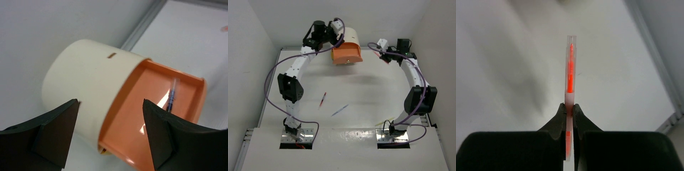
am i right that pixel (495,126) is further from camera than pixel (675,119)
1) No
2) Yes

1

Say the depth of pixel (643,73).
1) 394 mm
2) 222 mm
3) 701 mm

1

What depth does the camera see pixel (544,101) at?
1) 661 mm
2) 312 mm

2

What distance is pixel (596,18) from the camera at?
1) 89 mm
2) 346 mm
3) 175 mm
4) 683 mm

2

